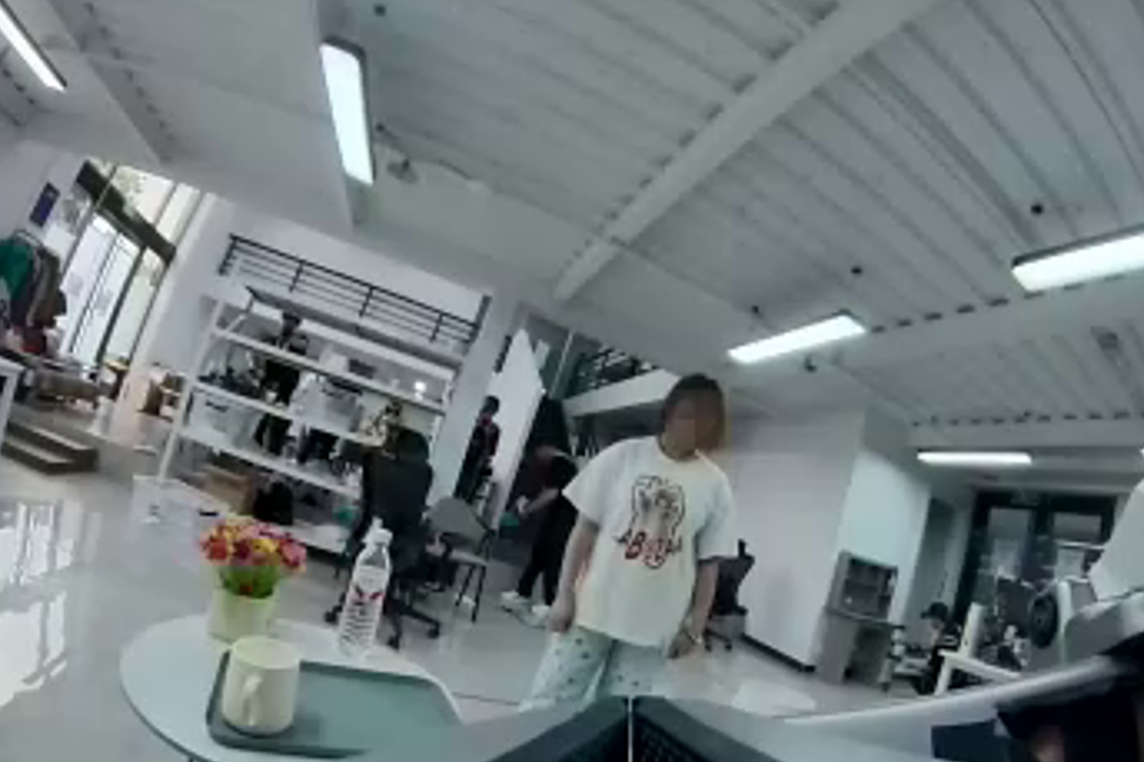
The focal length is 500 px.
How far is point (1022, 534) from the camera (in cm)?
481.6
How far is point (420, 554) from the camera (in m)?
2.564
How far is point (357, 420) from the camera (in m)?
3.630
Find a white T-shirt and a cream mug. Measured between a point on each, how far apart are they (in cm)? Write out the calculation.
White T-shirt: at (660, 514), depth ≈ 148.0 cm
Cream mug: at (261, 693), depth ≈ 44.8 cm
Offset in the image plane ≈ 50.3 cm
Depth offset = 148.0 - 44.8 = 103.2 cm
Straight-line distance = √(offset in the image plane² + depth offset²) = √(50.3² + 103.2²) = 114.8 cm
